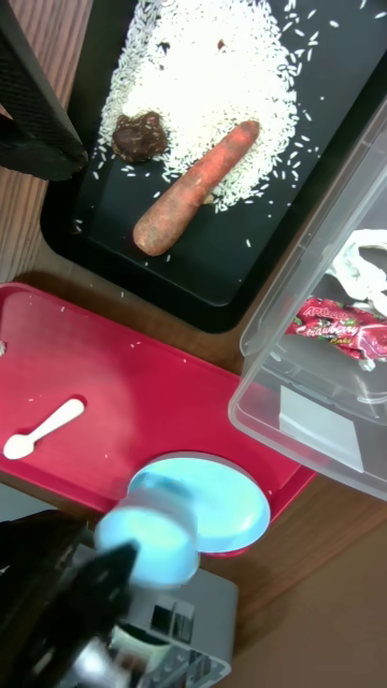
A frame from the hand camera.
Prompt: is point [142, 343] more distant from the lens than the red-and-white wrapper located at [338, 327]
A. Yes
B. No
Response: A

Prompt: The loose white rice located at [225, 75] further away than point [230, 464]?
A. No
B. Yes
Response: A

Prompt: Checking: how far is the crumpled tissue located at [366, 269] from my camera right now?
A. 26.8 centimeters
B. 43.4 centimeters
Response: A

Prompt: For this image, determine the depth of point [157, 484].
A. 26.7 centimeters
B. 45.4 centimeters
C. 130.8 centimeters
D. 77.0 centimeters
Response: B

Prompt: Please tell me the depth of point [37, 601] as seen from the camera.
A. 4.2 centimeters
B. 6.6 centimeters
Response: B

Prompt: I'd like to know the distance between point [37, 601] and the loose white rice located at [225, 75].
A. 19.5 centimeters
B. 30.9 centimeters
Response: B

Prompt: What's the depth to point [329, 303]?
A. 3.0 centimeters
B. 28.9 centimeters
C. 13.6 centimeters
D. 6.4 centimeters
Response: B

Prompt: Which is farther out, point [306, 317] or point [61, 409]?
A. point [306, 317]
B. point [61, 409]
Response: B

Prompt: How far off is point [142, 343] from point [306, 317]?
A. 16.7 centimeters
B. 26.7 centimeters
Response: A

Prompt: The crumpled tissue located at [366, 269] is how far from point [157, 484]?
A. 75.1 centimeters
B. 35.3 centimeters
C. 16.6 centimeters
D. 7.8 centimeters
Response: B

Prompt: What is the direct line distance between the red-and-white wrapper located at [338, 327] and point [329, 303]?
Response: 2.1 centimeters

